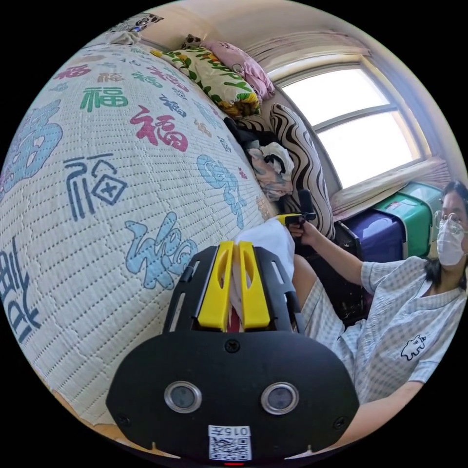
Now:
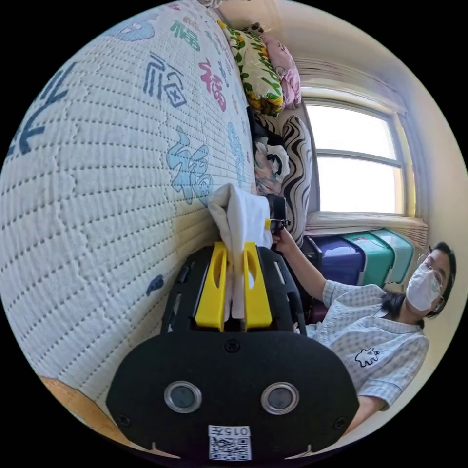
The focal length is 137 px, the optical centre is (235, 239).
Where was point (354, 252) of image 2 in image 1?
[391, 223]
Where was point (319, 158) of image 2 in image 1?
[319, 134]
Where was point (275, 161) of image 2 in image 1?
[274, 161]
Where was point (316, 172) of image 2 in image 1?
[322, 150]
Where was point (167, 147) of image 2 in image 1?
[124, 256]
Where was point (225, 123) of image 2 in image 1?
[192, 163]
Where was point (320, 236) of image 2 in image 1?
[352, 217]
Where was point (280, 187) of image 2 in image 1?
[291, 185]
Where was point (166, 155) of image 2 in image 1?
[125, 264]
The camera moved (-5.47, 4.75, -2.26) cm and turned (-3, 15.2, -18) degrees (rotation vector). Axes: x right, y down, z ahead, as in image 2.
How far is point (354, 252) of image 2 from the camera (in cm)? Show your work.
Match in image 1: (391, 223)
Lens distortion: too large to triangulate
Depth by eye ~ 67.6 cm
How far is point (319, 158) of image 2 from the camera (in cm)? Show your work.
Match in image 1: (319, 134)
Lens distortion: too large to triangulate
Depth by eye ~ 109.8 cm
